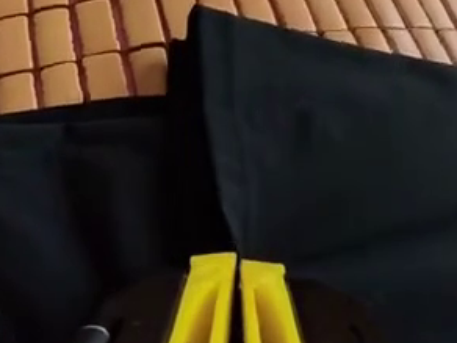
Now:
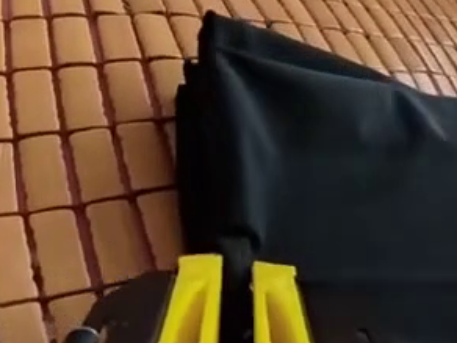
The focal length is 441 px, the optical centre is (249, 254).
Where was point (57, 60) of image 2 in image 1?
[34, 7]
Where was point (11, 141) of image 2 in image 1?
out of view
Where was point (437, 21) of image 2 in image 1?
out of view
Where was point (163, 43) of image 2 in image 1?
out of view
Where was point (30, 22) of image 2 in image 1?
out of view
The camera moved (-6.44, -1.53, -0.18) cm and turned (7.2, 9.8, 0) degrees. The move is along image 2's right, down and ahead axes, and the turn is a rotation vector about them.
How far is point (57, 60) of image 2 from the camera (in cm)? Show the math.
In image 1: (34, 7)
Lens distortion: too large to triangulate
Depth by eye ≈ 22.9 cm
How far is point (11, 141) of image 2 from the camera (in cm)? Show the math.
In image 1: out of view, so can't triangulate
Depth by eye ≈ 20.6 cm
